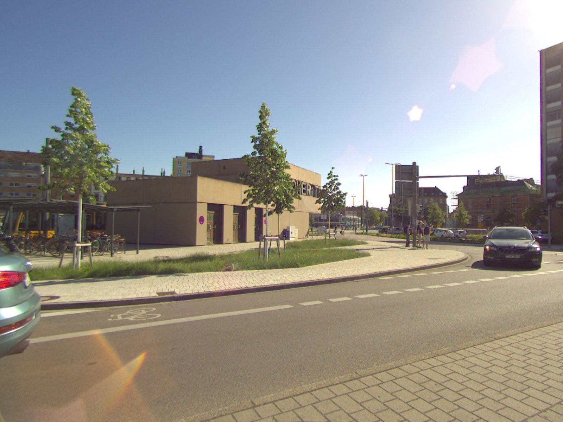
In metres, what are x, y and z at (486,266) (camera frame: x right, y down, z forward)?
(7.02, 1.82, 11.39)

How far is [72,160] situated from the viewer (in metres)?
11.4

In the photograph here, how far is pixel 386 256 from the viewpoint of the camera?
14.9 meters

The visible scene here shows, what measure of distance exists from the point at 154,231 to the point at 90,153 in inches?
554

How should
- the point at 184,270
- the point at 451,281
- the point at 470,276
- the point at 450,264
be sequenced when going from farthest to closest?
the point at 450,264, the point at 184,270, the point at 470,276, the point at 451,281

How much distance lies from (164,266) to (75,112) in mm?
5714

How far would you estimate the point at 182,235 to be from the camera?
79.2 ft

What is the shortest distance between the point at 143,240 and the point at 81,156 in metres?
14.8

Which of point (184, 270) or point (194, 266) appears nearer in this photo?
point (184, 270)

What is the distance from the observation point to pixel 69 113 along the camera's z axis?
11.8m

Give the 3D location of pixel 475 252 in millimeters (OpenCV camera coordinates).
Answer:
(10343, 2134, 17745)

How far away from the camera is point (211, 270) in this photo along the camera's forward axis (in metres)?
10.8

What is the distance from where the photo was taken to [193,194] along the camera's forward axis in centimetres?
2373

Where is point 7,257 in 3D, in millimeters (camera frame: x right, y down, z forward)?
(-2324, 385, 3122)

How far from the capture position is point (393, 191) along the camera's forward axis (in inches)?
1019

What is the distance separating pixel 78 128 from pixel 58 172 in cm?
155

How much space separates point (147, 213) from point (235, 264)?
1615cm

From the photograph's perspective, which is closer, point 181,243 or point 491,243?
point 491,243

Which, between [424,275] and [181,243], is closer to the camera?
[424,275]

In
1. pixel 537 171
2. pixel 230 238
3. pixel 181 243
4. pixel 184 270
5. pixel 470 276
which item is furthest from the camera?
pixel 537 171

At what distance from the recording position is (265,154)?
13.6 meters

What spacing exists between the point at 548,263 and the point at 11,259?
1522 cm

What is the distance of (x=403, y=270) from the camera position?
10.6m
